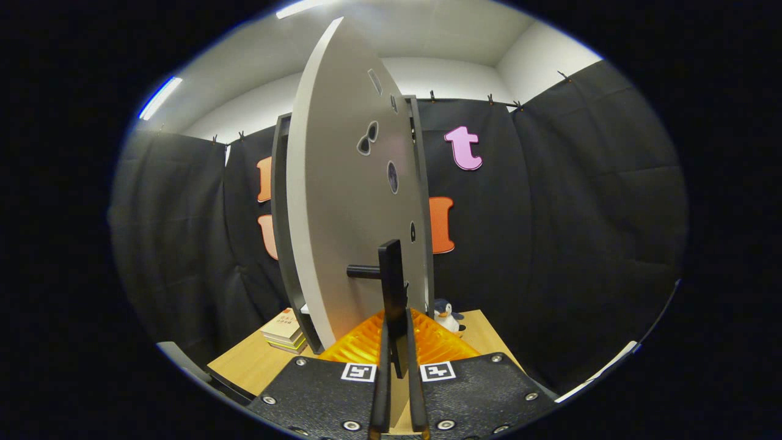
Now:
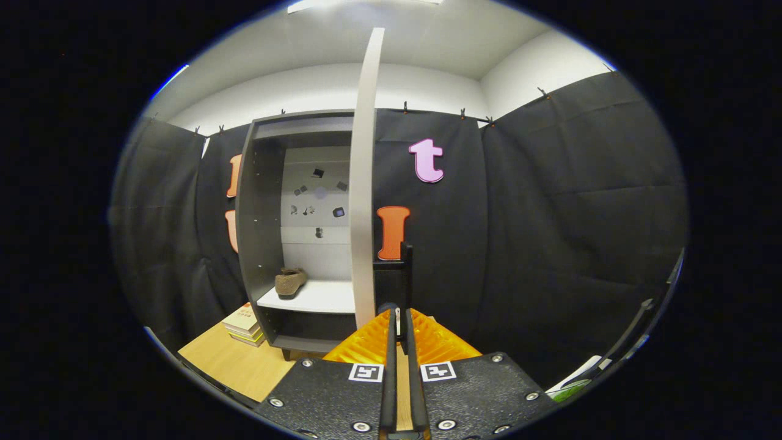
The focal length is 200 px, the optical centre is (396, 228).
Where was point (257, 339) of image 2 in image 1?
[299, 346]
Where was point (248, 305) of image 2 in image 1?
[288, 311]
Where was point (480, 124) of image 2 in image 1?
[509, 109]
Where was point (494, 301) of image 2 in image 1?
[541, 290]
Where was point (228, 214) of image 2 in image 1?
[262, 219]
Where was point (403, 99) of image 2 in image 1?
[428, 89]
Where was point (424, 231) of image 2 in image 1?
[470, 222]
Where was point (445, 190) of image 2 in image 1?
[486, 178]
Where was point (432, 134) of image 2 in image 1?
[465, 121]
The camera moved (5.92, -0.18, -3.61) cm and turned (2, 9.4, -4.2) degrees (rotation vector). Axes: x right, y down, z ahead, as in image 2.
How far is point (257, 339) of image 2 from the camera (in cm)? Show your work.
Match in image 1: (299, 346)
Lens distortion: too large to triangulate
Depth ≈ 51.2 cm
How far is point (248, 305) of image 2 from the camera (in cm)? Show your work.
Match in image 1: (288, 311)
Lens distortion: too large to triangulate
Depth ≈ 67.8 cm
